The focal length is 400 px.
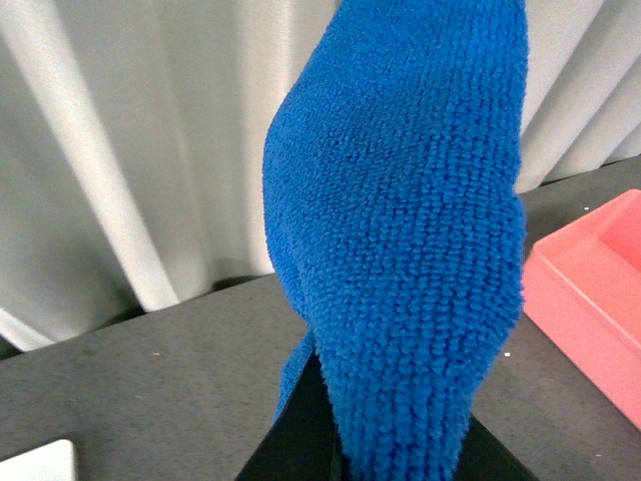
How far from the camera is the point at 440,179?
0.230 feet

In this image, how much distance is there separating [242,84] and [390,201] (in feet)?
1.095

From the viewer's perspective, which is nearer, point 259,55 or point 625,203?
point 259,55

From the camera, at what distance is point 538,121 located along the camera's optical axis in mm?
586

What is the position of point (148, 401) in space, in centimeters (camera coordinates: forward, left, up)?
(46.0, 19.9, -18.0)

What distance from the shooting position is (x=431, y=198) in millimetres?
69

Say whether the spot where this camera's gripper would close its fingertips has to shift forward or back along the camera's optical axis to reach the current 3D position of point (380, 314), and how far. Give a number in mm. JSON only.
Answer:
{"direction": "back", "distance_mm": 39}

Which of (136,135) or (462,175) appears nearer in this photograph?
(462,175)

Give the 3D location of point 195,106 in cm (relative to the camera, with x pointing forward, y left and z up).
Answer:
(36.9, 11.5, 12.9)

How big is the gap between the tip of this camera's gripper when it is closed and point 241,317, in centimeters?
46.5

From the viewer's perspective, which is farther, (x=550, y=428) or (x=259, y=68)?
(x=550, y=428)

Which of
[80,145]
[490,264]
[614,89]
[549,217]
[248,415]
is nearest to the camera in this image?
[490,264]

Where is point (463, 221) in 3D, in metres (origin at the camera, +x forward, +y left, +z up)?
(0.066, -0.024, 0.004)

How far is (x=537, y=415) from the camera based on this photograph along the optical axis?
47.3 cm

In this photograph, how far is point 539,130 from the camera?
601 millimetres

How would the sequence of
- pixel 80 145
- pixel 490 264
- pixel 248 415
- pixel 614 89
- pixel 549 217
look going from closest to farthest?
pixel 490 264 < pixel 80 145 < pixel 248 415 < pixel 614 89 < pixel 549 217

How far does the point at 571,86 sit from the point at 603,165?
12.84 inches

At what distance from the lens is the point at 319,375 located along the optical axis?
0.241 feet

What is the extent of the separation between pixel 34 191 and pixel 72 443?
0.874 feet

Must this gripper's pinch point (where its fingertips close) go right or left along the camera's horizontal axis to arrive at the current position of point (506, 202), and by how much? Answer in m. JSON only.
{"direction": "right", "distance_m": 0.023}

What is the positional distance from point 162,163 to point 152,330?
247mm

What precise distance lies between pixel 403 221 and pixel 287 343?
47.9 centimetres

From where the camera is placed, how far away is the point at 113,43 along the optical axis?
0.277 m

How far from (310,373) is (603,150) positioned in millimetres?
852

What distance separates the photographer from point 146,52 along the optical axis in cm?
30.0

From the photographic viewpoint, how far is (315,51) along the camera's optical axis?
0.123 meters

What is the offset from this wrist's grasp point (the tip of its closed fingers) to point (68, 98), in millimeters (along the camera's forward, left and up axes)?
(181, 188, 127)
